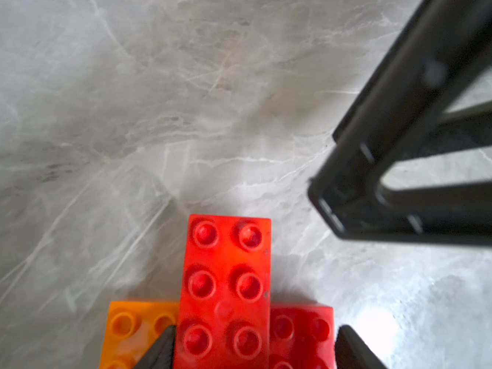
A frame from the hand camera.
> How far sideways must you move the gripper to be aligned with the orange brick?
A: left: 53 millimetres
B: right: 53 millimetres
A
